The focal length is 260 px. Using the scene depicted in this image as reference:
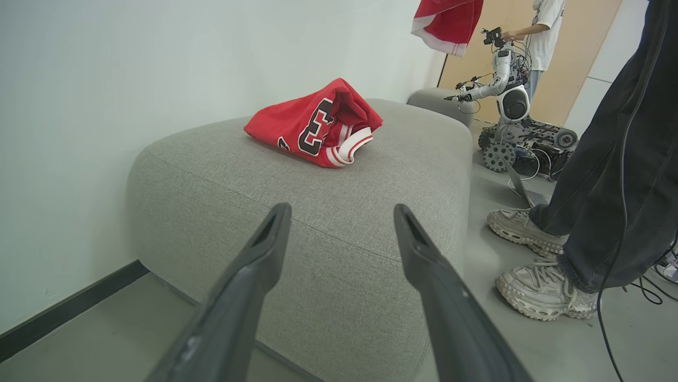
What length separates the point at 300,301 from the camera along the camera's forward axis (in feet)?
1.095

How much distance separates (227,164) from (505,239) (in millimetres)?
997

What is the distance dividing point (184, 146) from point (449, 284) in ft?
1.479

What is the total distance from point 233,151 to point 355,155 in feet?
0.653

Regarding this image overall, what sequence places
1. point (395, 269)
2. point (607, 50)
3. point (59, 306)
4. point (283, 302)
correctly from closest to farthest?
point (395, 269) → point (283, 302) → point (59, 306) → point (607, 50)

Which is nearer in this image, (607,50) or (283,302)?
(283,302)

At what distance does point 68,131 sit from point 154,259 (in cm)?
24.1

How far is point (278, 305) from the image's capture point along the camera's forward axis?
0.353 meters

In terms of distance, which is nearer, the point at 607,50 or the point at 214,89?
the point at 214,89

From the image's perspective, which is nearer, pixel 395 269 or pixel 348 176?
pixel 395 269

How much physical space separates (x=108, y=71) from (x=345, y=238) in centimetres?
45.9

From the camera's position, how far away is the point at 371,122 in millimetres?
424

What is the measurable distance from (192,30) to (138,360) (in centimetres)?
61.0

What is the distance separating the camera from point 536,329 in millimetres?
623

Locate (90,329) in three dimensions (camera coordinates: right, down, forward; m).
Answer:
(-0.459, 0.234, 0.442)

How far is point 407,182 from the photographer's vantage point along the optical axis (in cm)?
40.9

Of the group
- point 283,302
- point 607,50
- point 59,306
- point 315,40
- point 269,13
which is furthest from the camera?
point 607,50

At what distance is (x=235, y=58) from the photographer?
585 millimetres

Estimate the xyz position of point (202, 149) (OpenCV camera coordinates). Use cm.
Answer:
(-21.9, -8.4, 40.3)

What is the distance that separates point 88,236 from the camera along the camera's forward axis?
45.1 cm

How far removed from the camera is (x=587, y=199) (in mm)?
575

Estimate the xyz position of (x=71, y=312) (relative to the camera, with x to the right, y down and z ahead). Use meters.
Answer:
(-0.505, 0.208, 0.449)

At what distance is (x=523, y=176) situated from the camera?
4.921 feet
